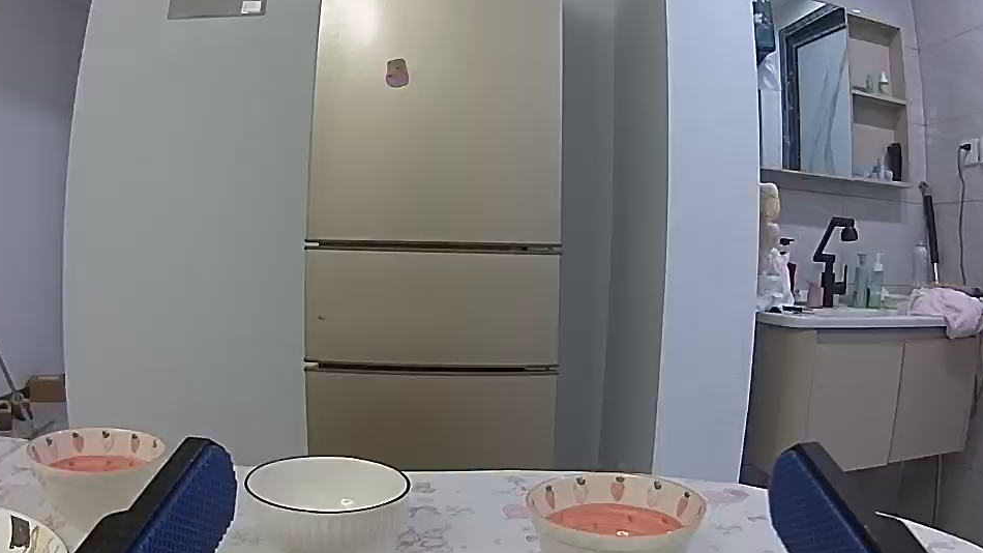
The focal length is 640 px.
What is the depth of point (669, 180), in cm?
135.4
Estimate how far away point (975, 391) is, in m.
1.484
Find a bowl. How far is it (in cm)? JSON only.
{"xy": [612, 537], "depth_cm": 33.6}
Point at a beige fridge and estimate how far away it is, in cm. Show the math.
Position in the image: (434, 243)
Edge pixels: (310, 176), (560, 177)
Size in the image = √((560 − 310)² + (177 − 176)²) = 250 px
Physical size ≈ 49.8 cm
Depth = focal length × physical size ÷ size in the image = 640 × 49.8 ÷ 250 = 127.5 cm
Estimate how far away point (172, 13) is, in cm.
164.4
